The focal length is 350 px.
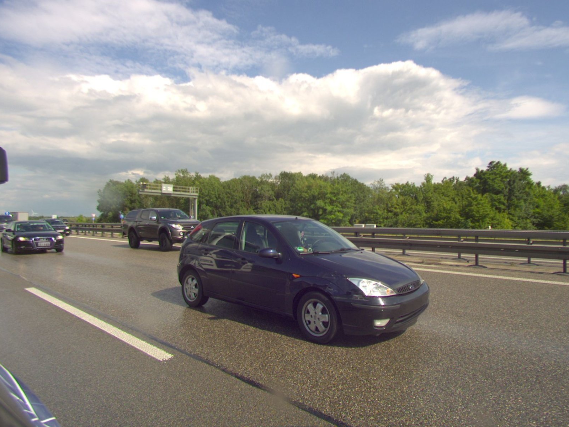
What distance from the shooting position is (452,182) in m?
59.2

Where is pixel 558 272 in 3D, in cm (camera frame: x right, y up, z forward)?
(661, -139, 828)

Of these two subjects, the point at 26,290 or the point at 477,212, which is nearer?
the point at 26,290

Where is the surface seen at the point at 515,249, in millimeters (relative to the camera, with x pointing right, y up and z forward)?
(5910, -892, 8803)

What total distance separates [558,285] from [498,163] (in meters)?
54.5

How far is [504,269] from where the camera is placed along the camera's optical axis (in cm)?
909

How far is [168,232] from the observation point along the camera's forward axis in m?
15.2

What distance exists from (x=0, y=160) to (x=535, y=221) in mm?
60877

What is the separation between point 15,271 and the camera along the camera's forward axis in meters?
10.5

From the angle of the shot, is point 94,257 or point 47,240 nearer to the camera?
point 94,257

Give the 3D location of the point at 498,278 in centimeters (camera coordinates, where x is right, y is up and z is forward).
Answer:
(481, -143, 778)

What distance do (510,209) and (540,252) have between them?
49774 millimetres

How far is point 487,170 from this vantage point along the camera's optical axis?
178 ft

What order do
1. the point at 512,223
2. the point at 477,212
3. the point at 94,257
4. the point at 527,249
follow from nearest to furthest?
the point at 527,249, the point at 94,257, the point at 477,212, the point at 512,223

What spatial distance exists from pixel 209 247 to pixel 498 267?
8.33 metres

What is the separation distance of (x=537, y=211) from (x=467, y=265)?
50402 millimetres

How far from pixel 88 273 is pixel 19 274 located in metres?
1.70

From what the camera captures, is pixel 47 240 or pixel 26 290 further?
pixel 47 240

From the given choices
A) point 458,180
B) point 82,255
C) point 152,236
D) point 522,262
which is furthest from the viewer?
point 458,180

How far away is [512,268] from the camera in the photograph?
9.33m

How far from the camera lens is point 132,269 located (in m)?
10.3

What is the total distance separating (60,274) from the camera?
31.4ft

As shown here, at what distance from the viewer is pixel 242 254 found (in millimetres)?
4766
